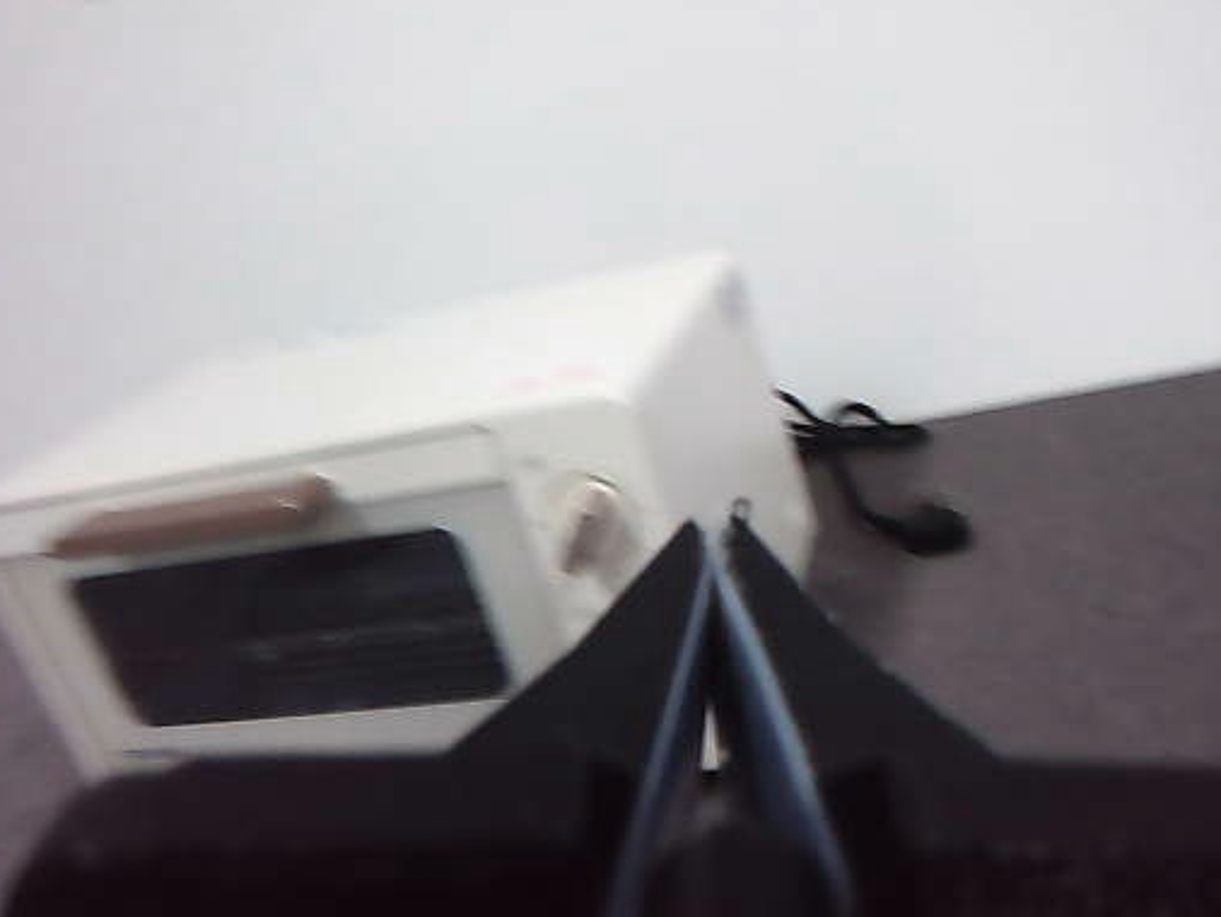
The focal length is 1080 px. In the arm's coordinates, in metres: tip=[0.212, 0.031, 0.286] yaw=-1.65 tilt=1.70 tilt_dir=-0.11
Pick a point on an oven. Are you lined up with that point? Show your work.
Oven: at (363, 532)
Where the gripper would land if it went straight down: below the image
Error right in the image ≈ -0.181 m
Error up in the image ≈ 0.323 m
Image right, in the arm's axes = (cos(yaw), sin(yaw)) = (cos(-1.65), sin(-1.65)) = (-0.079, -0.997)
Image up, in the arm's axes = (-sin(yaw), cos(yaw)) = (0.997, -0.079)
Move = error right × image right + error up × image up = -0.181 × (-0.079, -0.997) + 0.323 × (0.997, -0.079) = (0.336, 0.155) m
Goal = tip + move = (0.212, 0.031) + (0.336, 0.155) = (0.548, 0.186) m
Length of the move = √(0.336² + 0.155²) = 0.370 m
Lined up (within 0.02 m)? 0.370 ≥ 0.02, so no
